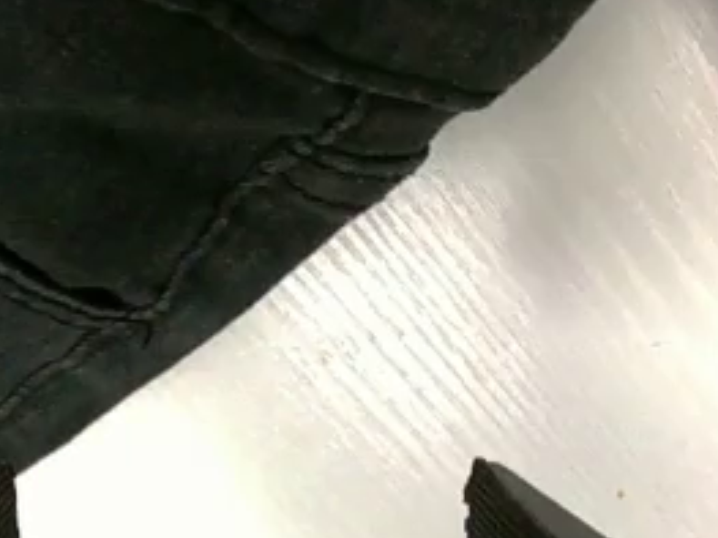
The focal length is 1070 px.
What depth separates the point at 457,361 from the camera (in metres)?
0.185

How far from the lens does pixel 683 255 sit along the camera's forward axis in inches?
6.68

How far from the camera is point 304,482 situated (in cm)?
20.2

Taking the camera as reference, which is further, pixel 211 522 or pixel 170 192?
pixel 211 522

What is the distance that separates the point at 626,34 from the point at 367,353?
0.067 metres

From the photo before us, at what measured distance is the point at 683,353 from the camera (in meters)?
0.178

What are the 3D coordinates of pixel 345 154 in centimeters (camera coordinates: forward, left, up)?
(15.0, 0.2, 1.6)

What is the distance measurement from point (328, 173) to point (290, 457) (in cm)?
6.7

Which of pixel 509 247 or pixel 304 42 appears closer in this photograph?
pixel 304 42

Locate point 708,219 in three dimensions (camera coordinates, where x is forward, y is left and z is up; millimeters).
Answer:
(166, -52, 7)

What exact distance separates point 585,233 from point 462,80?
1.76 inches

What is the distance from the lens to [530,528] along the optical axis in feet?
0.385

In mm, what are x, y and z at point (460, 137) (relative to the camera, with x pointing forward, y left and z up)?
(165, -15, 20)

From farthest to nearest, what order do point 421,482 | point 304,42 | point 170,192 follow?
point 421,482 → point 170,192 → point 304,42

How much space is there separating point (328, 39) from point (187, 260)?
0.054m

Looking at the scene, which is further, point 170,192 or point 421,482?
point 421,482

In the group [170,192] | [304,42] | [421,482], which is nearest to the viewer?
[304,42]

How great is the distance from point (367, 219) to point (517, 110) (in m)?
0.029

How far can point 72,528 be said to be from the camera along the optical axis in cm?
21.6

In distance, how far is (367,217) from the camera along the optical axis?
17.4 cm

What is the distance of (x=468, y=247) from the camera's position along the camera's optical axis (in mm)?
174

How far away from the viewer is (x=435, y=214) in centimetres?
17.2

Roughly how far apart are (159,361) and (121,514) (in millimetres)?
49
